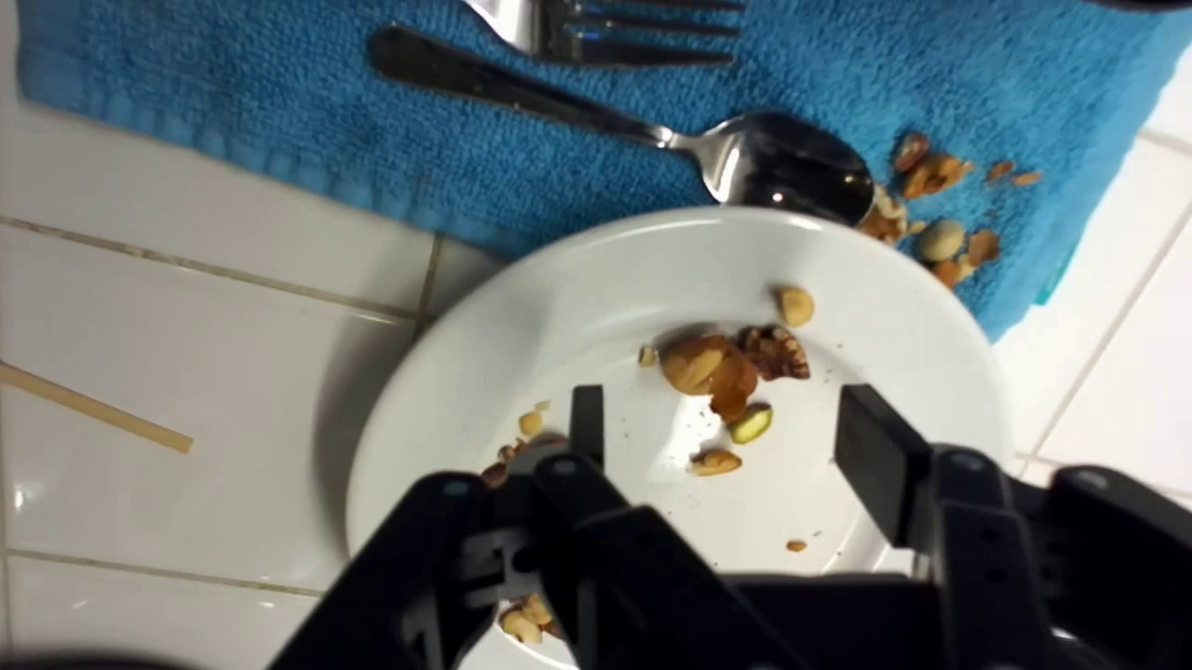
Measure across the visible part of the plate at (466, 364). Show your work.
Physical span ~ 18.9 cm
Edge pixels: (394, 374), (1005, 401)
Span in pixels = sqrt((1005 - 394)**2 + (401 - 374)**2) = 612 px
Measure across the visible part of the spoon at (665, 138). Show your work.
Physical span ~ 13.5 cm
Edge pixels: (383, 74), (876, 186)
Span in pixels = sqrt((876 - 383)**2 + (186 - 74)**2) = 506 px
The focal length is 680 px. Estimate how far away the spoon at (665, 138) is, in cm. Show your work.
Depth = focal length * physical span / span in pixels = 680 * 13.5 / 506 = 18.1 cm
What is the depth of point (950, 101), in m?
0.188
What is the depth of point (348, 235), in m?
0.188
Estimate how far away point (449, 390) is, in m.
0.194
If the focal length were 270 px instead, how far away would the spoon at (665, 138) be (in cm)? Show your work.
Depth = focal length * physical span / span in pixels = 270 * 13.5 / 506 = 7.2 cm
